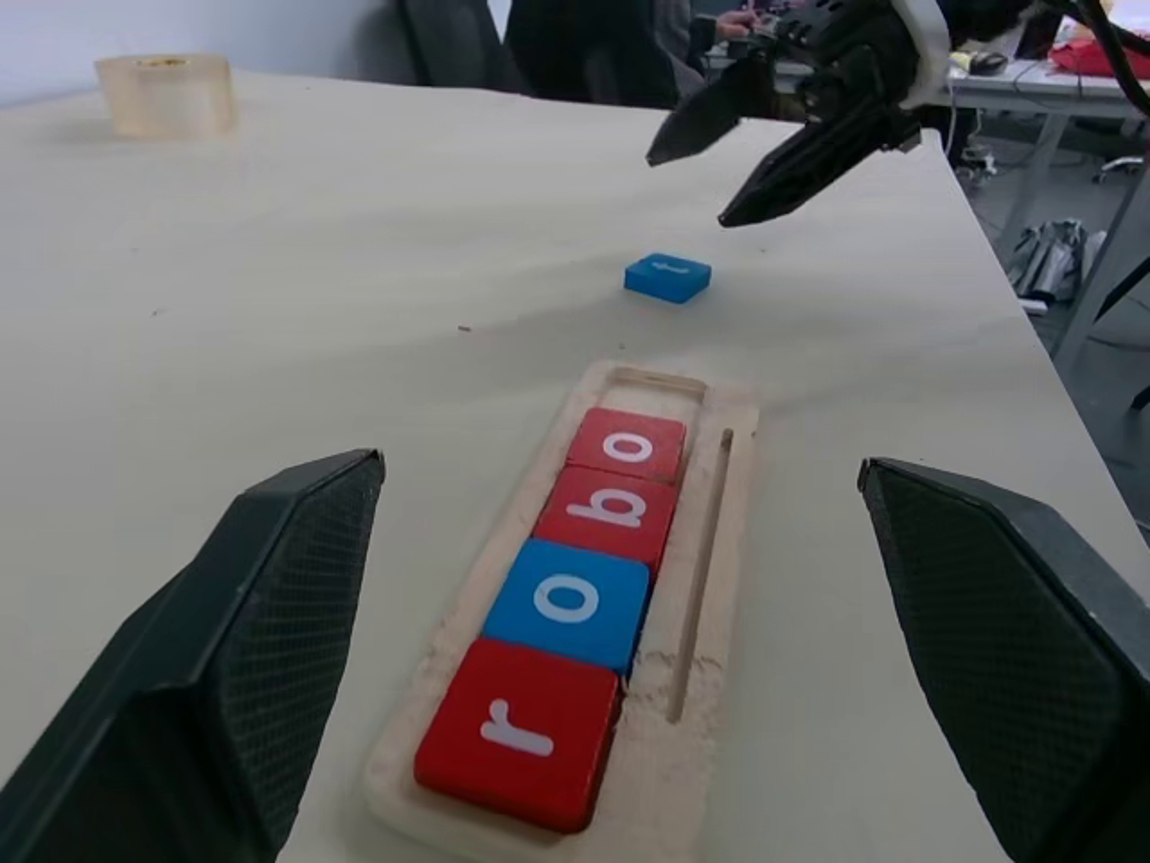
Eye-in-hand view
Give your best guess for how wide the blue block at (572, 603) is. (in centimeters) 2.9
